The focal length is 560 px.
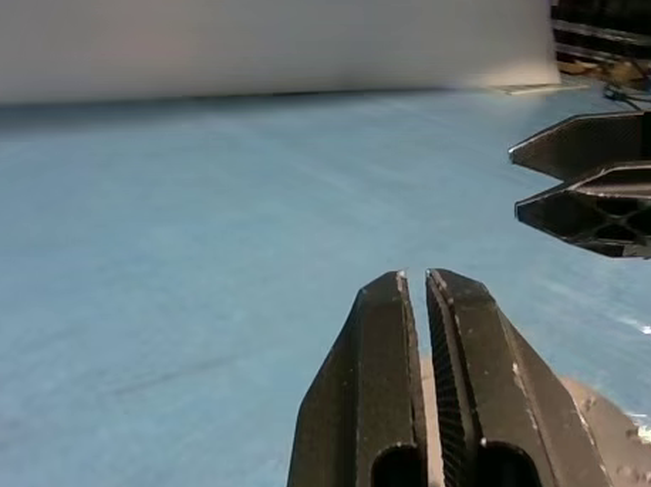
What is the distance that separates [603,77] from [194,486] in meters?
1.10

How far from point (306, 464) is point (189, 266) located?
0.26 metres

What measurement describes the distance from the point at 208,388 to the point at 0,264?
0.457ft

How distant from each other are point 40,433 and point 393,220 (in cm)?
25.7

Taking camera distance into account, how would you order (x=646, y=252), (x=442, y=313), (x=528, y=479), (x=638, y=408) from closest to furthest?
(x=528, y=479)
(x=442, y=313)
(x=646, y=252)
(x=638, y=408)

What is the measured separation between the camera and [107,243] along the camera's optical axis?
32.3cm

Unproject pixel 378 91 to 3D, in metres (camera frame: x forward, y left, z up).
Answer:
(0.733, -0.071, 0.202)

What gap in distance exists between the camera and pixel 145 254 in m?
0.32

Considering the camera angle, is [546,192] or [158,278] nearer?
[546,192]

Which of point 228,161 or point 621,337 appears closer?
point 621,337

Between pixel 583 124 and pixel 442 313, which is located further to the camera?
pixel 583 124

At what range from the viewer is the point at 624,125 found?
18.9cm

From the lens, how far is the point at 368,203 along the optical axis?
0.42 m

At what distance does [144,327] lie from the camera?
0.26 m

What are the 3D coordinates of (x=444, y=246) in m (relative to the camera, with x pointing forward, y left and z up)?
(0.371, -0.079, -0.002)

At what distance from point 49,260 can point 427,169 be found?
32.0 cm

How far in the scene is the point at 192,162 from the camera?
1.450 feet

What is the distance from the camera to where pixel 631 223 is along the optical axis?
13.8 centimetres

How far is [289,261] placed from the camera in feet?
1.08

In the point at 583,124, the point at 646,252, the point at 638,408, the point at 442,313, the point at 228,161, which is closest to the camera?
the point at 442,313

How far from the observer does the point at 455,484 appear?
0.228ft

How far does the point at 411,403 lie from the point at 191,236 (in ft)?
0.95

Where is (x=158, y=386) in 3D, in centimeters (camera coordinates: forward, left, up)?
(23.0, 6.6, -5.7)
